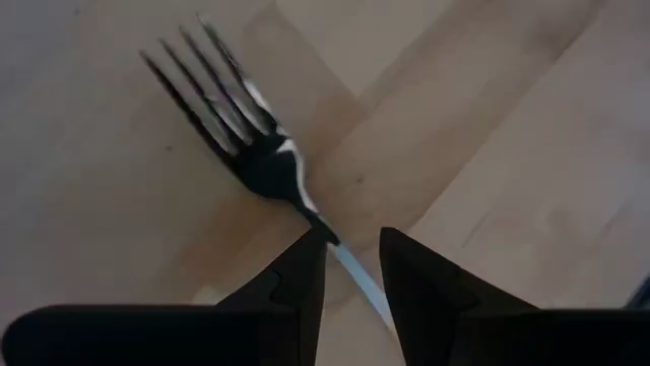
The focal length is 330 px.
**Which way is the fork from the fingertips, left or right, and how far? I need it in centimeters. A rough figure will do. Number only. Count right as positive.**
-3

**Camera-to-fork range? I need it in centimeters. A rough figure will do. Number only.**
10

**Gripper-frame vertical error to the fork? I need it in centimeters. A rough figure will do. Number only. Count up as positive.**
3

